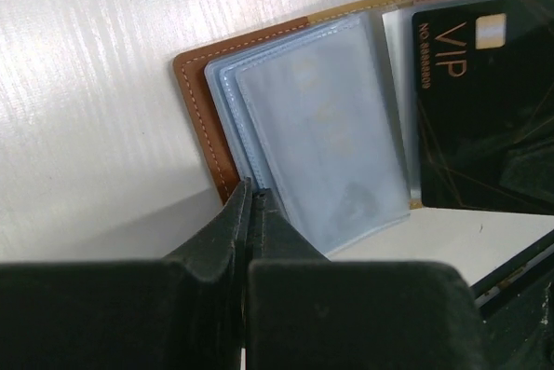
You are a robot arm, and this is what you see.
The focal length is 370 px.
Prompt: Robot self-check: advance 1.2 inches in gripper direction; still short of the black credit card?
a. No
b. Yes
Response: a. No

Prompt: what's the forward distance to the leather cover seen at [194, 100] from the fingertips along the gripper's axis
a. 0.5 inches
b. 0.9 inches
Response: b. 0.9 inches

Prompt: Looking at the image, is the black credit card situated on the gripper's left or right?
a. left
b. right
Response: b. right

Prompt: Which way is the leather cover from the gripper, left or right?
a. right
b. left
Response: b. left

